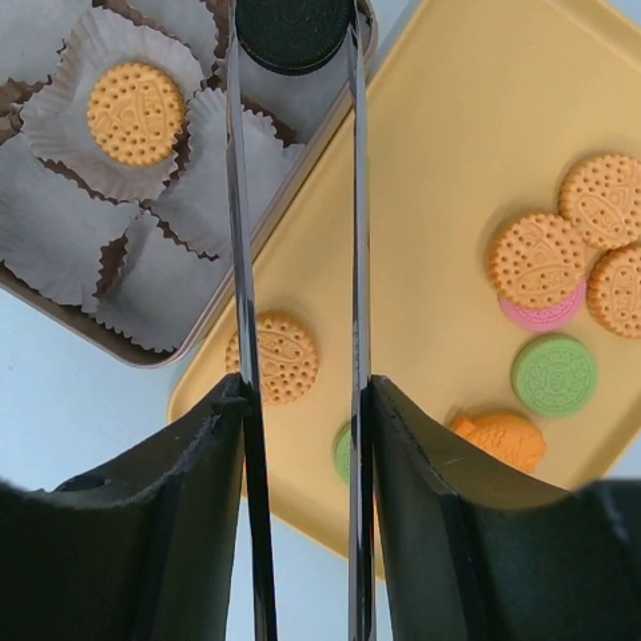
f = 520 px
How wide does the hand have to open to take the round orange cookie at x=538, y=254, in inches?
1.8 inches
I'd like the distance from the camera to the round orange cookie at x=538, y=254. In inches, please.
10.1 inches
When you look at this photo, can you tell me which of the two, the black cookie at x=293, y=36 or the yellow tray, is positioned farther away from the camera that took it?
the yellow tray
